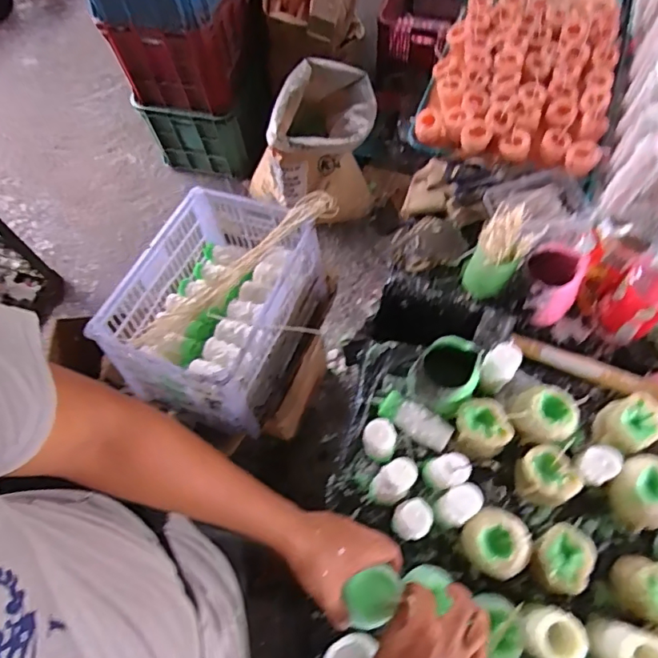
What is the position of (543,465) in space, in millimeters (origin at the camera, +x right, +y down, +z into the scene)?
(273, 173, 653)

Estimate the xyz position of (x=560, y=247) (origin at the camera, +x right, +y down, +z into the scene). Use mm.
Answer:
(337, -118, 750)

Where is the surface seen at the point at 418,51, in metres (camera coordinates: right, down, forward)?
(0.307, -0.954, 1.771)

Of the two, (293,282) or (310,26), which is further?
(310,26)

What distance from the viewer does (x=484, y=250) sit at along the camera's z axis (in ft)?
2.38

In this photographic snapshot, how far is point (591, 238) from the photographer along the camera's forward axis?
77.0 centimetres

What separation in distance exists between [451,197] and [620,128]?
1.004 feet

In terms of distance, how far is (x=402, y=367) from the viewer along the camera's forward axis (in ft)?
2.59

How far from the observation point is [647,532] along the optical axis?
2.248 ft

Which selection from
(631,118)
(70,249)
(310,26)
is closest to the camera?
(631,118)

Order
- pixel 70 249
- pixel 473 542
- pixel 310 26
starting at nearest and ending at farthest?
pixel 473 542 → pixel 310 26 → pixel 70 249

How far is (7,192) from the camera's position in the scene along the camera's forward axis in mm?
1775

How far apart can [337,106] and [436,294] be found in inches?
35.73

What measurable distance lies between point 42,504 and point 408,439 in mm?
487

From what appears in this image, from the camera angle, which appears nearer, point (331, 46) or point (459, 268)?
point (459, 268)

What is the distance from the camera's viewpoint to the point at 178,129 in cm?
160.5

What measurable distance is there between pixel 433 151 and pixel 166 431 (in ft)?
2.42

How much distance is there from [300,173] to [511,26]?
0.63 metres

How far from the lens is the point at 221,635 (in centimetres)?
49.7

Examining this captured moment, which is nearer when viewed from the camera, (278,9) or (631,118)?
(631,118)

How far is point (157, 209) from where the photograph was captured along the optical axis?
1768mm

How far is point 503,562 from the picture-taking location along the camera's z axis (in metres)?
0.62

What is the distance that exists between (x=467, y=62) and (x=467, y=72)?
31 millimetres
